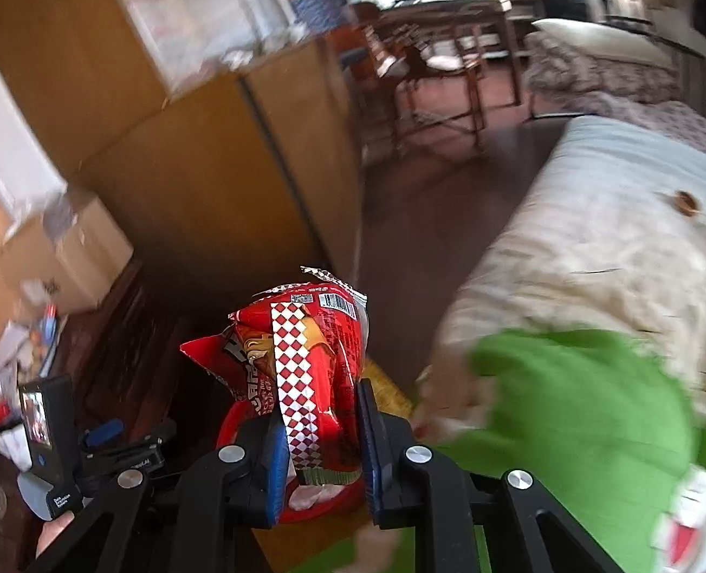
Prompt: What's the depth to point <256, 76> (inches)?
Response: 19.6 in or so.

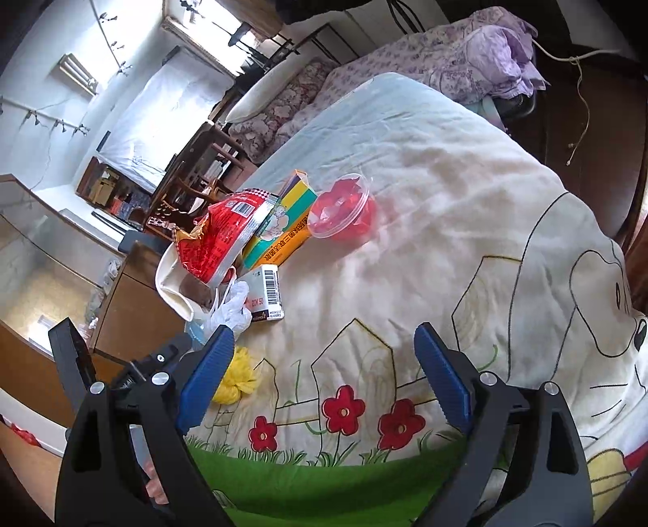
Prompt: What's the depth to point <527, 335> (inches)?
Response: 3.1 in or so.

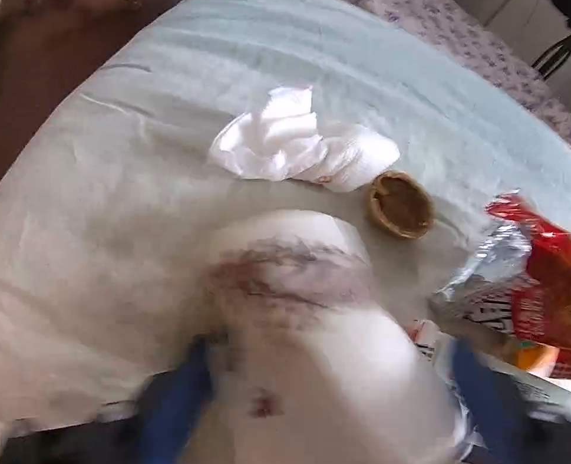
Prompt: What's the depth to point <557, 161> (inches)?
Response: 11.2 in or so.

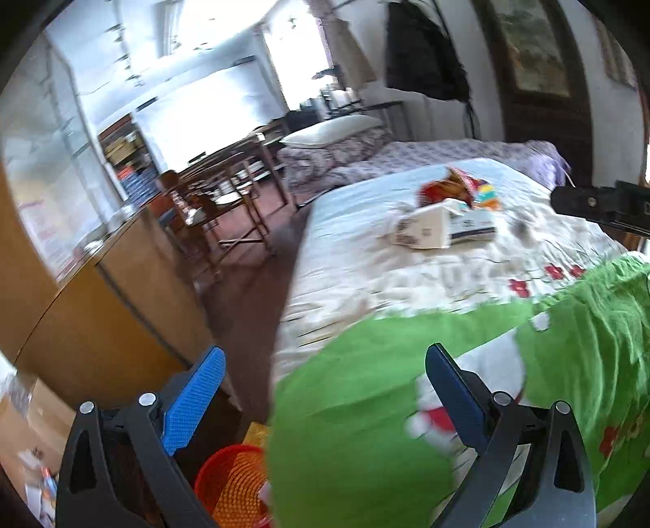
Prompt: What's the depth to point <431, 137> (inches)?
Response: 63.9 in or so.

